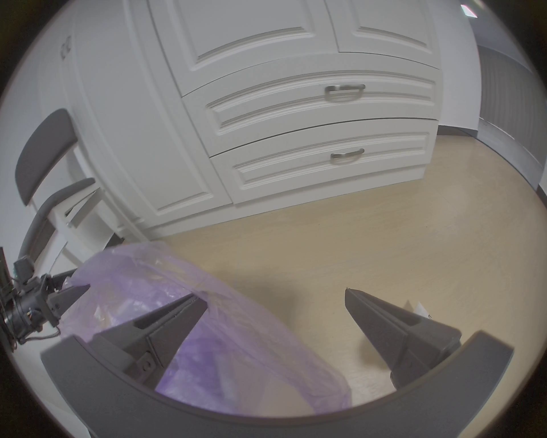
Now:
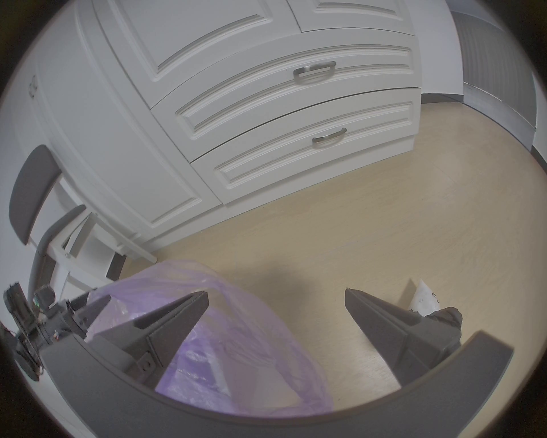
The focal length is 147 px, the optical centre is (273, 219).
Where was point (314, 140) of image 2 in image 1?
[332, 156]
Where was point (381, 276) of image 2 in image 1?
[381, 295]
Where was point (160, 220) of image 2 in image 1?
[167, 208]
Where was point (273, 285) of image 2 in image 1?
[273, 290]
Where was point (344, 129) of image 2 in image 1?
[362, 150]
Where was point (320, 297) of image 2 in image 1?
[319, 308]
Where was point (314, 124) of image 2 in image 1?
[335, 141]
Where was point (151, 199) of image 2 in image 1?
[163, 185]
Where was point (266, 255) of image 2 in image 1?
[270, 260]
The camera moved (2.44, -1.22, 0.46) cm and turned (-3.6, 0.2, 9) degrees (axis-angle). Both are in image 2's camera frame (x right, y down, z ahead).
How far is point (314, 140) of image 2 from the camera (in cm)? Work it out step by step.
Match in image 1: (332, 156)
Lens distortion: too large to triangulate
Estimated depth ≈ 37.7 cm
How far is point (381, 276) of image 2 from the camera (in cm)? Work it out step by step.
Match in image 1: (381, 295)
Lens distortion: too large to triangulate
Estimated depth ≈ 26.7 cm
